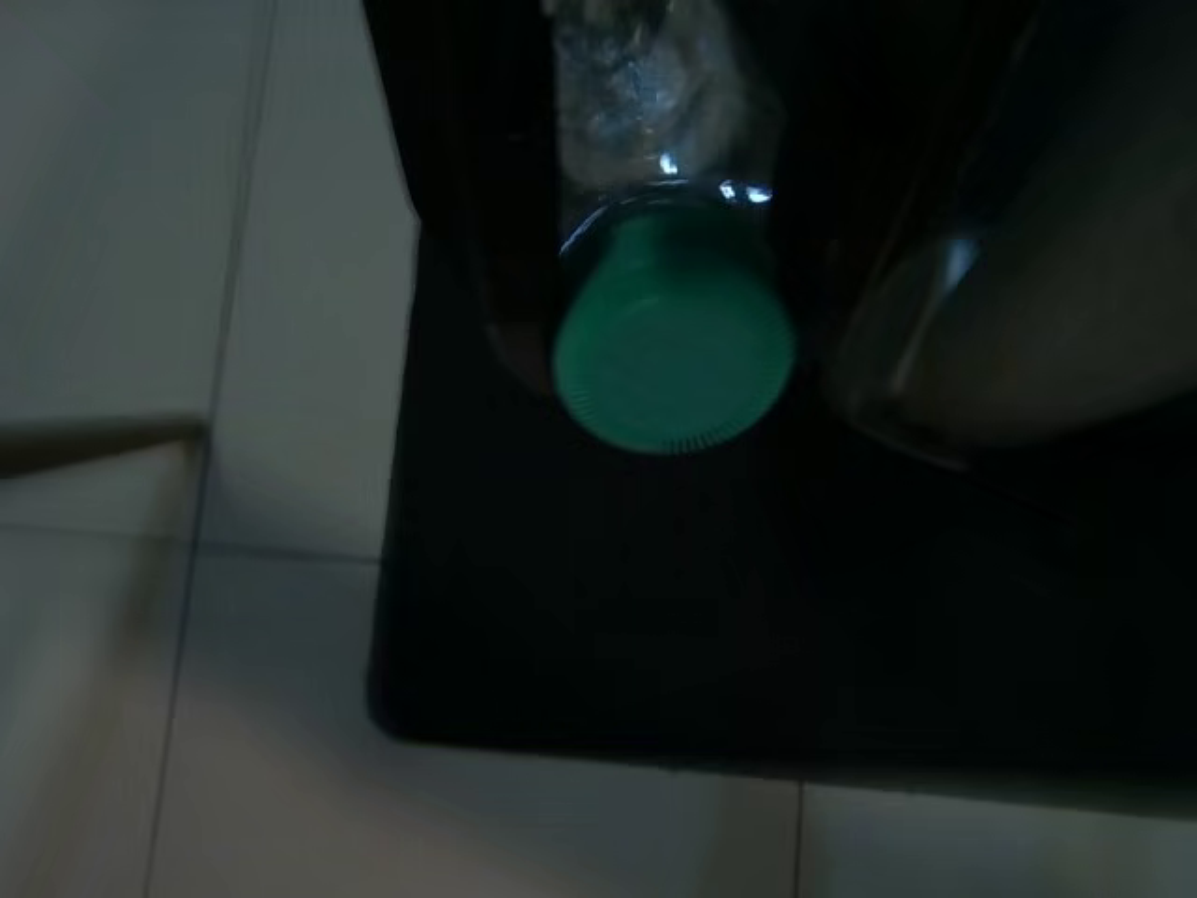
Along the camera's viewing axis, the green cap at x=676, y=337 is 8.2cm out.
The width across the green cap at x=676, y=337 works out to 2.5cm.
